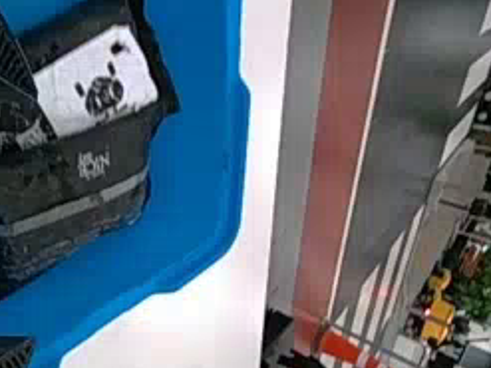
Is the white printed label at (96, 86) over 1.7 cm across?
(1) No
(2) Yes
(2) Yes
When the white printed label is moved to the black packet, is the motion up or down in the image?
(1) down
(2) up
(1) down
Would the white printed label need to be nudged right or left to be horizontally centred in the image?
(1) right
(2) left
(1) right
